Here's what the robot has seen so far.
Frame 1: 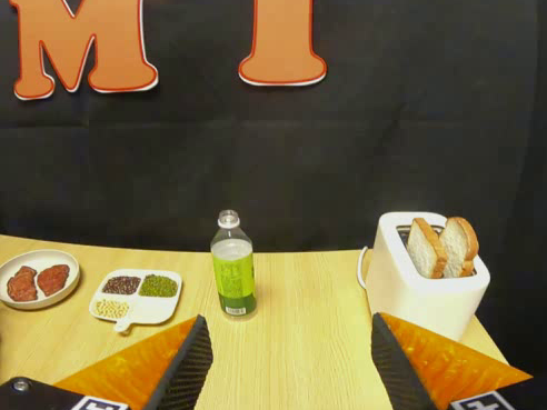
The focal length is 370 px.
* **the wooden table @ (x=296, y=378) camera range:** 42.9 centimetres
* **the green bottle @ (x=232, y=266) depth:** 49.5 centimetres
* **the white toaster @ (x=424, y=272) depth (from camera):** 41.4 centimetres
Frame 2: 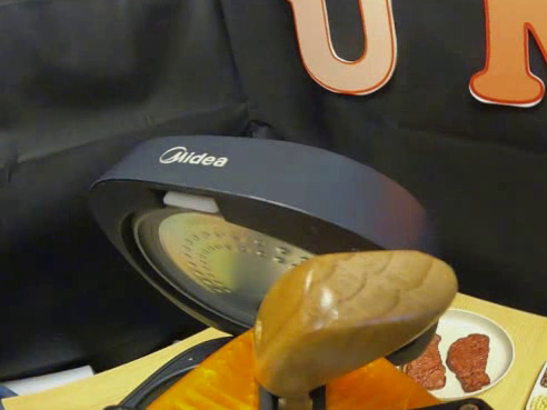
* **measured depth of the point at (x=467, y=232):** 57.0 centimetres
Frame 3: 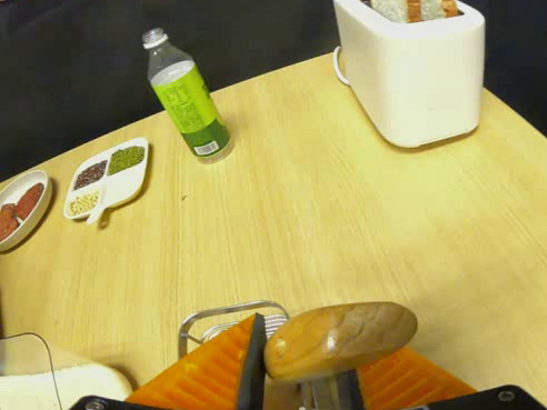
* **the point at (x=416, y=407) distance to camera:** 7.4 centimetres
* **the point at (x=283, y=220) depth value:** 36.6 centimetres
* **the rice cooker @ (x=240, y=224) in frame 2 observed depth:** 13.7 centimetres
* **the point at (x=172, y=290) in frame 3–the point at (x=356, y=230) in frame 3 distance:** 19.6 centimetres
